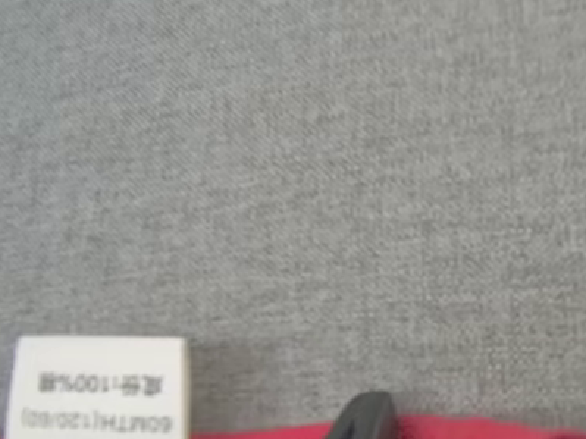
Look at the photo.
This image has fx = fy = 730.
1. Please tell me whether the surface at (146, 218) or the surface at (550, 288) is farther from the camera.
the surface at (146, 218)
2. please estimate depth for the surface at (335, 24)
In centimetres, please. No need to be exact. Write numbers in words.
fourteen centimetres
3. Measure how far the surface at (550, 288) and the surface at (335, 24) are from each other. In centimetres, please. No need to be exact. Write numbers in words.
six centimetres
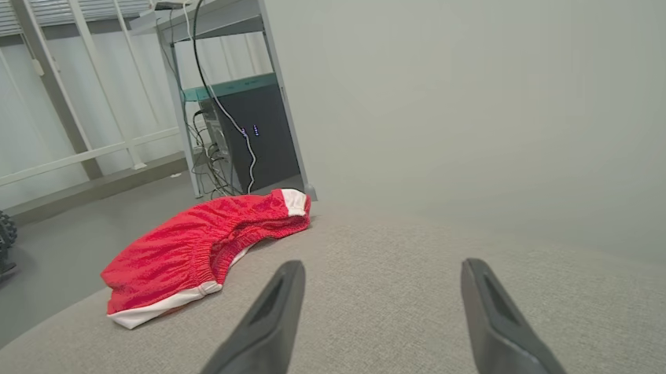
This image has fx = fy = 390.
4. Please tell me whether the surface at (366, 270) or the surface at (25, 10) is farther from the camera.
the surface at (25, 10)
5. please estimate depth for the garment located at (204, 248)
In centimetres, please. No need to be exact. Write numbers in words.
forty-two centimetres
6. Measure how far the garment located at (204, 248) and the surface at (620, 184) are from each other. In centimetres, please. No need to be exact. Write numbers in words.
fifty-seven centimetres
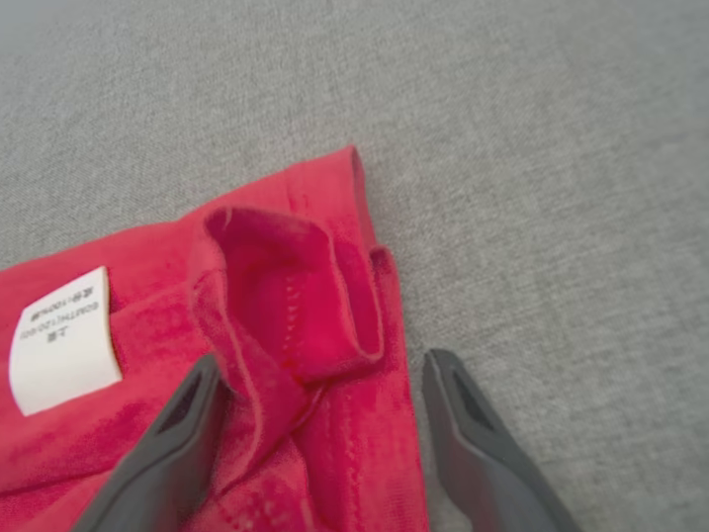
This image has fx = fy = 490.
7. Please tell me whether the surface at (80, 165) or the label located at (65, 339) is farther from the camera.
the surface at (80, 165)
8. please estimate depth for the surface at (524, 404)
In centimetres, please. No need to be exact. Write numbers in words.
eight centimetres
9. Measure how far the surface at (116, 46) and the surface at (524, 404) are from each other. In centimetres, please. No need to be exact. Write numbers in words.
twenty centimetres
